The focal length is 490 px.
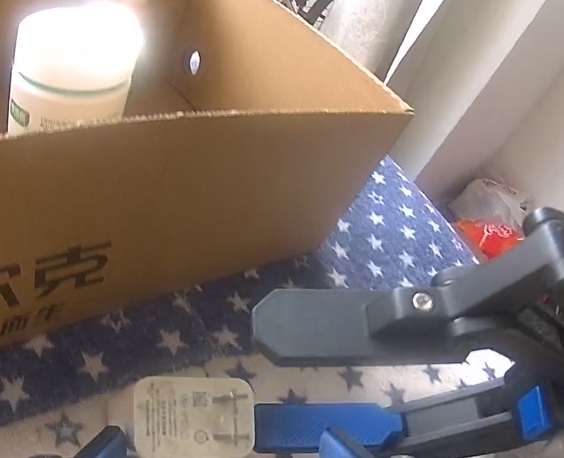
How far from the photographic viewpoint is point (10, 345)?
18.7 centimetres

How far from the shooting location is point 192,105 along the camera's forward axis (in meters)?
0.378

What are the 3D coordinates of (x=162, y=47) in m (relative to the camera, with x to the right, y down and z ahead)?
(-0.093, -0.152, 0.372)

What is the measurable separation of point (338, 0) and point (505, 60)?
460mm

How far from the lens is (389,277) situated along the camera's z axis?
34.1 centimetres

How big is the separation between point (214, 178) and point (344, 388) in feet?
0.438

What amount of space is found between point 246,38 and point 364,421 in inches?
10.46

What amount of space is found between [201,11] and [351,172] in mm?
195

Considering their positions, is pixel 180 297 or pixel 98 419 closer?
pixel 98 419

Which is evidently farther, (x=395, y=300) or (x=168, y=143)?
(x=168, y=143)

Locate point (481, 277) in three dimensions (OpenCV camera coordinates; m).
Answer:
(0.046, 0.009, 0.104)

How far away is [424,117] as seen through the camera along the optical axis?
122.4cm

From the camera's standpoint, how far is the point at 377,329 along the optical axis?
10.7 centimetres

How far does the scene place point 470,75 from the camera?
3.644 feet

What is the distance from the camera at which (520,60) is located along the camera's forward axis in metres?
1.120

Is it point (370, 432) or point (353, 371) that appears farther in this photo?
point (353, 371)

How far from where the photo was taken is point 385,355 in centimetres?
10.8

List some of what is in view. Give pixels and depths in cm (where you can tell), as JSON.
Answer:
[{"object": "white charger plug", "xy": [194, 418]}, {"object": "white bottle", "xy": [70, 75], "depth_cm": 17.1}, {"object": "cardboard box", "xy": [24, 243], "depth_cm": 14.7}, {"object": "red bag", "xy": [496, 238], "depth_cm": 117.8}]
